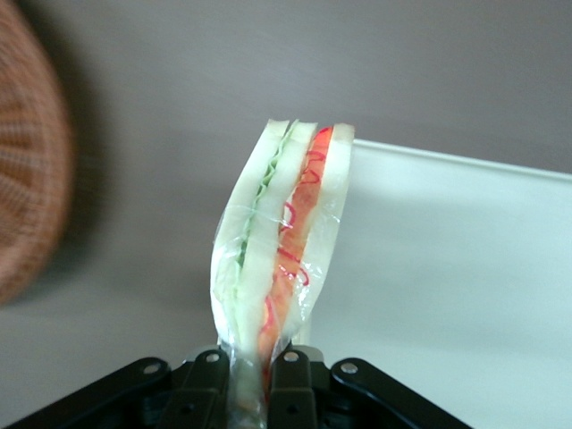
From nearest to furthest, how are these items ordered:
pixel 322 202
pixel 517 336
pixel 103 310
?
pixel 322 202, pixel 517 336, pixel 103 310

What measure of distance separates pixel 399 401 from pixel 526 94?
253 mm

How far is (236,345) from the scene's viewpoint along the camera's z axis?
0.124m

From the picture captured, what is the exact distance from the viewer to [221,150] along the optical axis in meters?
0.276

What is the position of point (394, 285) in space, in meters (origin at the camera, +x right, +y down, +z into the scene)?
(0.088, 0.055, 0.288)

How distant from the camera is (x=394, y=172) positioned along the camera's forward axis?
0.266 metres

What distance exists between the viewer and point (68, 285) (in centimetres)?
31.3

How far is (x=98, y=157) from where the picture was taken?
0.282 metres

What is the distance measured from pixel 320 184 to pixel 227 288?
56 mm

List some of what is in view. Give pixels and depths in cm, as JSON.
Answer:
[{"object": "sandwich", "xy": [281, 246], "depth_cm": 13.2}]

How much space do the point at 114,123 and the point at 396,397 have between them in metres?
0.277

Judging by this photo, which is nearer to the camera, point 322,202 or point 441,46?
point 322,202

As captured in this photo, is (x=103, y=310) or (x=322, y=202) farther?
(x=103, y=310)

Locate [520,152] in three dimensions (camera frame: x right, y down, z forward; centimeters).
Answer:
(17.4, -5.0, 25.8)

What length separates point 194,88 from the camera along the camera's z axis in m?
0.266

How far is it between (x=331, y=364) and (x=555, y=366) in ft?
0.620

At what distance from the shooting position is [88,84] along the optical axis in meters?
0.269

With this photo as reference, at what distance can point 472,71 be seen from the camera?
248 millimetres
